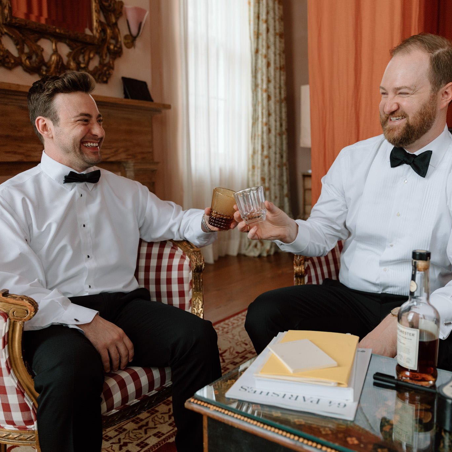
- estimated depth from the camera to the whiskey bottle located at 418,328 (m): 1.13
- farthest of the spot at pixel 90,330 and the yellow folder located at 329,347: spot at pixel 90,330
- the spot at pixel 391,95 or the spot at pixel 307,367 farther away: spot at pixel 391,95
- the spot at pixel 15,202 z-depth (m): 1.66
